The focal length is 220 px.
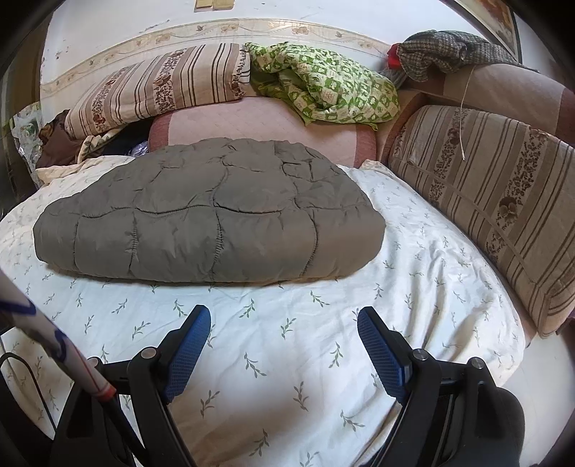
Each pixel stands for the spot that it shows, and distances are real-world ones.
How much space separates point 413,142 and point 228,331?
0.763 m

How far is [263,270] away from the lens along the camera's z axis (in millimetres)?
229

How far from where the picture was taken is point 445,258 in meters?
0.315

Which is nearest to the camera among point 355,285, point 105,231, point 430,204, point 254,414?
point 254,414

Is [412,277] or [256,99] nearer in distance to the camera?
[412,277]

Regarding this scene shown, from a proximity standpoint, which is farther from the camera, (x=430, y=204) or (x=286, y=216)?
(x=430, y=204)

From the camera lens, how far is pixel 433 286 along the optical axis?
10.15 inches

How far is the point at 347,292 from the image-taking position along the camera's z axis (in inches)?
9.91

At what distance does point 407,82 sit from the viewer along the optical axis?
62.9 centimetres

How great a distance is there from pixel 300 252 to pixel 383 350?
157 mm

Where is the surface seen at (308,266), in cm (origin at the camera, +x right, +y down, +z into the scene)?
(2.6, 2.1, 24.2)

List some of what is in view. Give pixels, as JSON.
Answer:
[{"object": "striped cushion", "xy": [496, 201]}]

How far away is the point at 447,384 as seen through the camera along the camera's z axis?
0.175ft

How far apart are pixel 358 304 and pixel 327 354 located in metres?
0.075

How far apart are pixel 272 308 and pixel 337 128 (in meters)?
0.654

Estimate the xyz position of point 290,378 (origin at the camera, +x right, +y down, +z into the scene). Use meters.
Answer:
(0.005, 0.114, 0.168)

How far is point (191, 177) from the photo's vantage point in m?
0.250

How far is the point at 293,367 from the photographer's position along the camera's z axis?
6.94 inches
